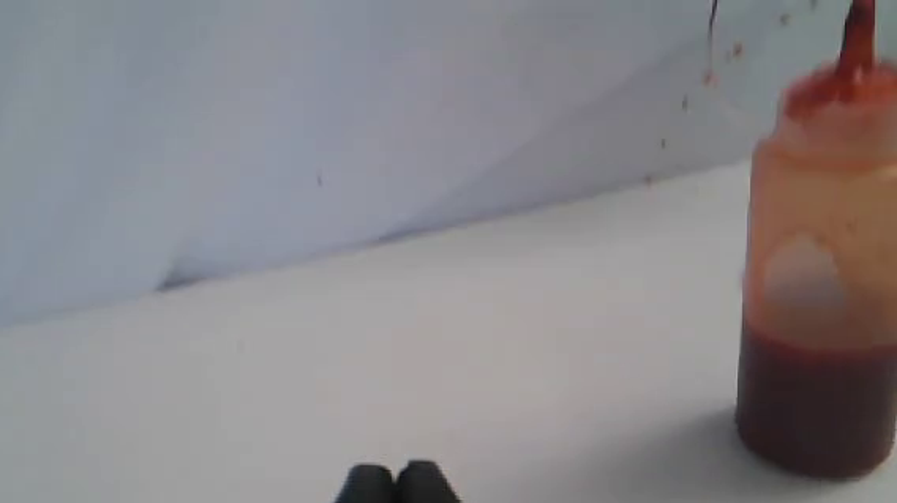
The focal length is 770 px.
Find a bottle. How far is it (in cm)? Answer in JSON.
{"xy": [818, 355], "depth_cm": 33.2}
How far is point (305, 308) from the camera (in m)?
0.58
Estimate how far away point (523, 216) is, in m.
0.65
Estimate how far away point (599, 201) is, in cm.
64.5
